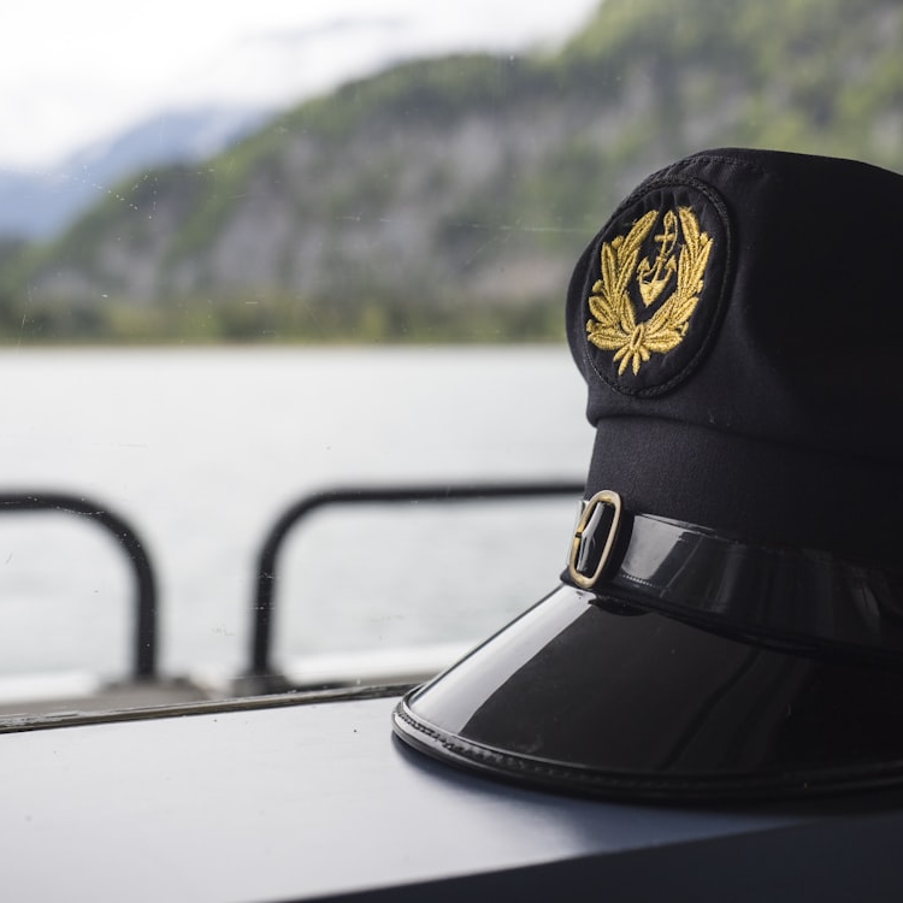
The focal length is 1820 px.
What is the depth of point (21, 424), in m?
0.569
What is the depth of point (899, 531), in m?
0.460
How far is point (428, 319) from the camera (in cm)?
63.8
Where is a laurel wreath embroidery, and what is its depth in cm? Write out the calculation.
Location: (649, 287)
Opposite edges: (619, 375), (689, 207)
Span in the image = sqrt((689 - 619)**2 + (375 - 207)**2) = 182 px
Actual span ~ 4.9 cm
Depth = focal length * actual span / span in the image = 1820 * 4.9 / 182 = 49.0 cm
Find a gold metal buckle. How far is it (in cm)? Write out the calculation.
Location: (607, 543)
Opposite edges: (579, 585), (608, 489)
Span in the image = sqrt((608 - 579)**2 + (585 - 489)**2) = 100 px
Actual span ~ 2.8 cm
Depth = focal length * actual span / span in the image = 1820 * 2.8 / 100 = 51.0 cm
